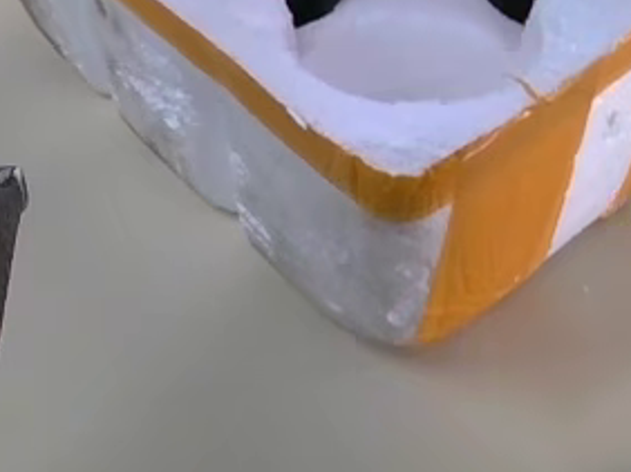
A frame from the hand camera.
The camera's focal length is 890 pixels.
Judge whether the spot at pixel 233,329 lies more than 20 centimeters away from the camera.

Yep

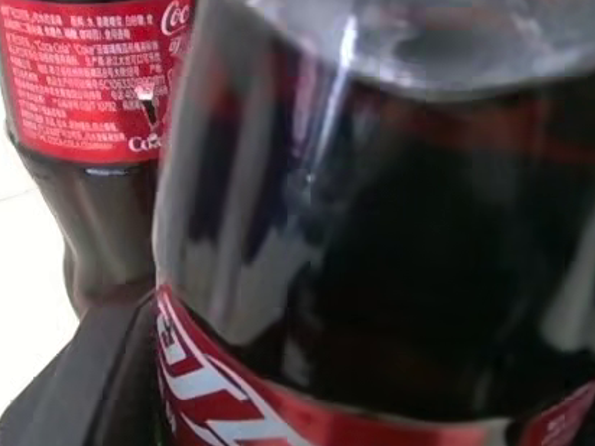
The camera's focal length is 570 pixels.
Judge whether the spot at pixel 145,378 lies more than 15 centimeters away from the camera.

Nope

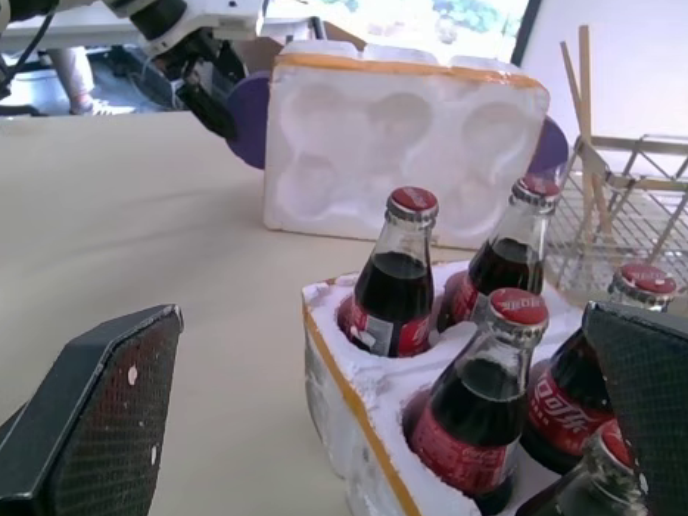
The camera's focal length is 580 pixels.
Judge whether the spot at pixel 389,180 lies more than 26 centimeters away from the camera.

Yep

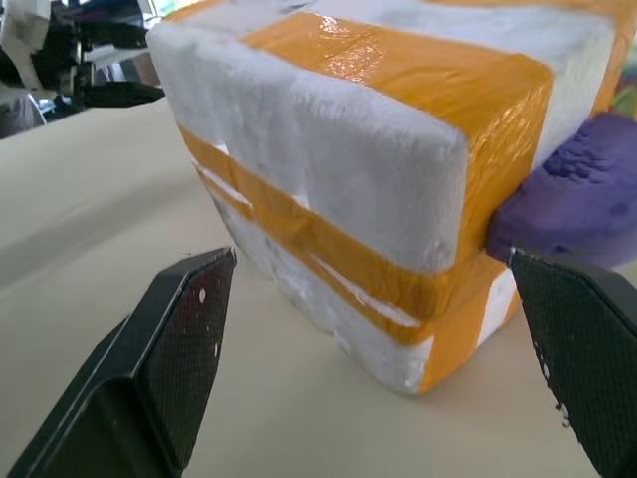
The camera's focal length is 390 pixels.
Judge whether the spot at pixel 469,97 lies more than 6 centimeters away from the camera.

Yep

